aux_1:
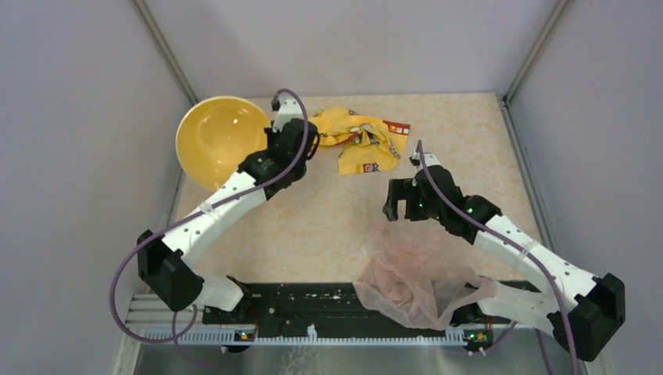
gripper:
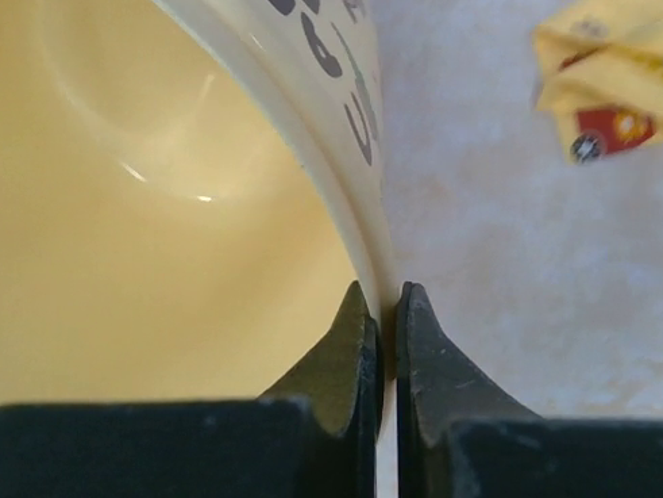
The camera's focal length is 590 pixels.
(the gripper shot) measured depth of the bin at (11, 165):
216 millimeters
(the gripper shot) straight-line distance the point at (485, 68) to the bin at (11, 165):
328 millimeters
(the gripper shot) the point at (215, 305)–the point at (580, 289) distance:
249 millimeters
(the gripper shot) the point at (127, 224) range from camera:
233 millimeters
